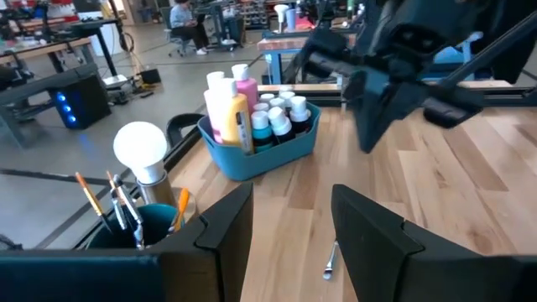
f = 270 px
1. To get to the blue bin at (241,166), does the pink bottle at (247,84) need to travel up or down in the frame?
down
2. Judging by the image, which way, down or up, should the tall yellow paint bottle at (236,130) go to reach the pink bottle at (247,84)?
up
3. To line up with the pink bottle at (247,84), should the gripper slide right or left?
left
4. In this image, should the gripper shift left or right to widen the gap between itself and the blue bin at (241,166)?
right
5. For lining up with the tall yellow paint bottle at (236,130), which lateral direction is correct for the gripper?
left
